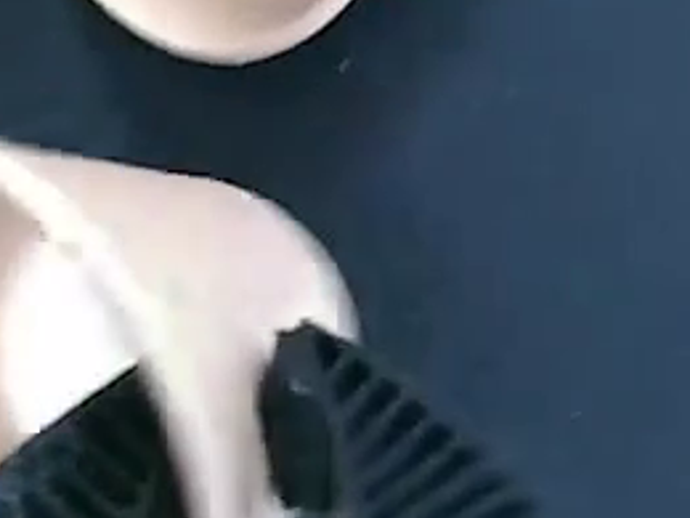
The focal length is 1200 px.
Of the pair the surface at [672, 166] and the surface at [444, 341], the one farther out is the surface at [672, 166].
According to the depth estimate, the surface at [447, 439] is 0.114 m from the camera.
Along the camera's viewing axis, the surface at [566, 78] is 0.262 m out.
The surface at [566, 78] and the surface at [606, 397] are 0.071 m apart.
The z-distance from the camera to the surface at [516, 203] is 0.250 m.
